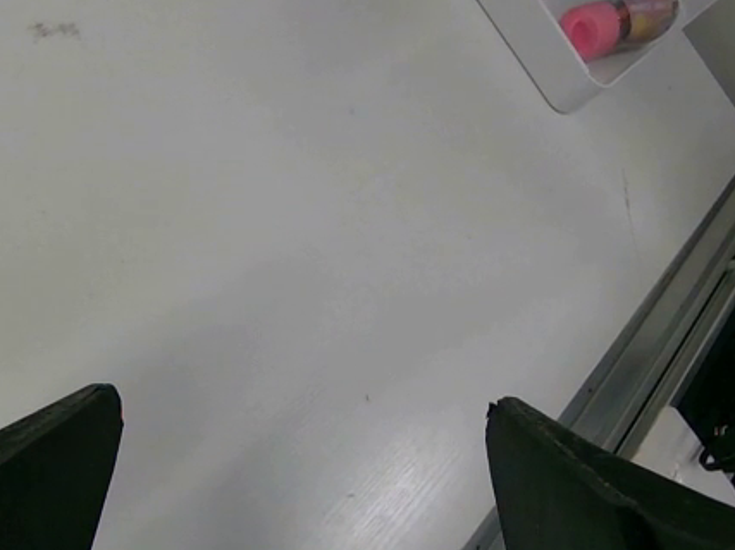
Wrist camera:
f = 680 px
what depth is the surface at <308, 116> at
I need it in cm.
about 44.4 cm
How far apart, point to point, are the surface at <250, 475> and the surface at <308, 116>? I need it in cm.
about 23.0 cm
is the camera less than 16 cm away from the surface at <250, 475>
no
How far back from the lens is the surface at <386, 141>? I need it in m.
about 0.471 m
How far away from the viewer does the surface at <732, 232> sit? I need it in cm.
about 67.2 cm
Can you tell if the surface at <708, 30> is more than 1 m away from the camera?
no
